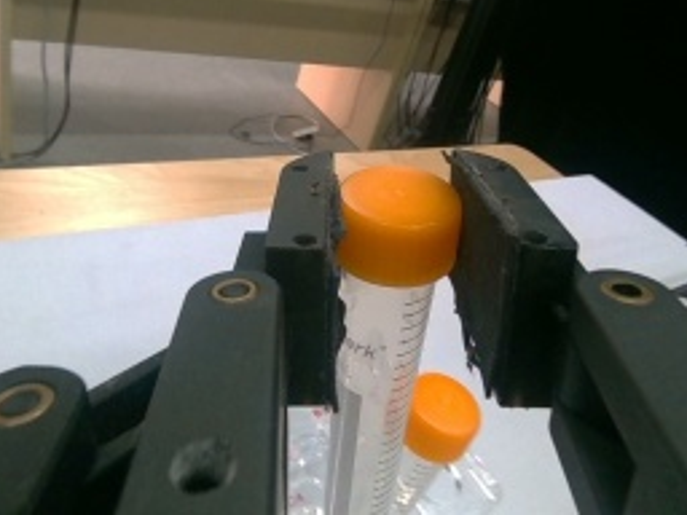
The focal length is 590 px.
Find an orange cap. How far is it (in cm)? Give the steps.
Position in the image: (398, 245)
Edge pixels: (347, 226), (460, 226)
Apparent span = 460 − 347 = 113 px
True span ≈ 2.0 cm
Depth = focal length × true span / apparent span = 590 × 2.0 / 113 = 10.4 cm
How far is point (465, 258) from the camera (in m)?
0.099
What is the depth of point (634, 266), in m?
0.501
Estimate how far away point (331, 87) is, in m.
2.248
